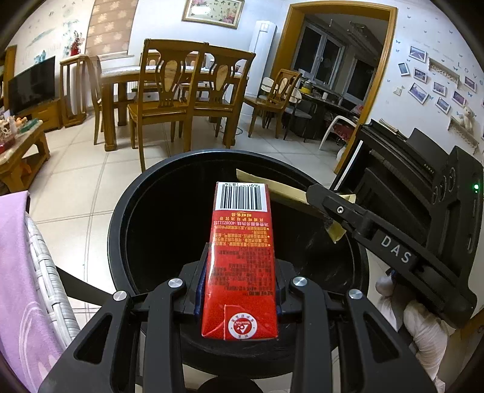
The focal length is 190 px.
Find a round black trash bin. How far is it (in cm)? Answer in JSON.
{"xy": [162, 217], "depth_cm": 21.6}
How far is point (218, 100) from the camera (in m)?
1.51
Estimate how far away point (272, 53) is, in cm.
260.2
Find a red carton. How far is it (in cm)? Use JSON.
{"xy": [239, 306], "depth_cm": 7.3}
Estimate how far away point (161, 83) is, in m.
1.02
